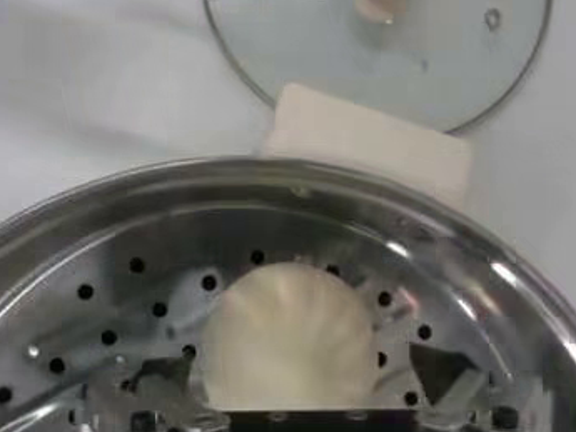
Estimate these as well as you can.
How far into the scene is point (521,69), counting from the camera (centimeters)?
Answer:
About 43.4 cm.
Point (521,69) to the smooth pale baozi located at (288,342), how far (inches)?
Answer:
About 12.5 in.
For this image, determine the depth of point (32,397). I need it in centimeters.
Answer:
About 24.8 cm.
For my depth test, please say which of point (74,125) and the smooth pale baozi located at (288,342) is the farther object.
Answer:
Point (74,125).
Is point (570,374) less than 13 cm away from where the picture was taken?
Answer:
No.
